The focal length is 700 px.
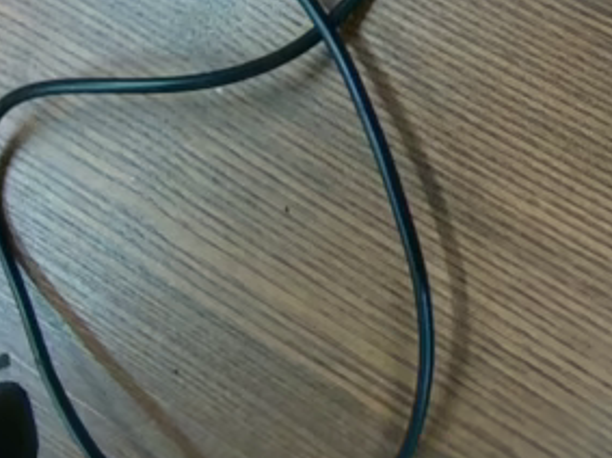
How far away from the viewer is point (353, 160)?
0.161 meters

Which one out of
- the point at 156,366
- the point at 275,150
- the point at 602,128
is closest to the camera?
the point at 602,128

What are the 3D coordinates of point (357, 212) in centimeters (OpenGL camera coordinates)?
(1.2, 0.4, -16.3)

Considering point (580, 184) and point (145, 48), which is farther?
point (145, 48)

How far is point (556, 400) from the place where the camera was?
15.8cm

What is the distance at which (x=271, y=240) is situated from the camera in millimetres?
172

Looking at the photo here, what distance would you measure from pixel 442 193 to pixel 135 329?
0.291 feet

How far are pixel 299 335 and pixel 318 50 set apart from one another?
0.069 m

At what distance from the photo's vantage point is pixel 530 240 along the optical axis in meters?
0.152

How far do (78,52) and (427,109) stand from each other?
8.9cm

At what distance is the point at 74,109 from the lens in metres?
0.181

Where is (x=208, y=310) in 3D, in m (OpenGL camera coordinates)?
(-0.024, -0.020, -0.182)

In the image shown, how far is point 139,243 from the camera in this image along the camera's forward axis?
0.605 feet

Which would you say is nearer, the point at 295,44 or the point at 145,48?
the point at 295,44

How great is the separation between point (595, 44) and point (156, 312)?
125 millimetres

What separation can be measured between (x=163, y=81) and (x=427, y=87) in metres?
0.062

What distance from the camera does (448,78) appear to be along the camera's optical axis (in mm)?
149

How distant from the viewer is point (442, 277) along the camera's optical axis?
0.526ft

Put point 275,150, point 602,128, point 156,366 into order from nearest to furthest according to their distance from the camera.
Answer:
point 602,128
point 275,150
point 156,366

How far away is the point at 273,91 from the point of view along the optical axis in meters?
0.163

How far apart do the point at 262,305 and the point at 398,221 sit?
0.044 metres

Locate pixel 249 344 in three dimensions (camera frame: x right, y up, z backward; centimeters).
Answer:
(-1.3, -2.8, -18.1)
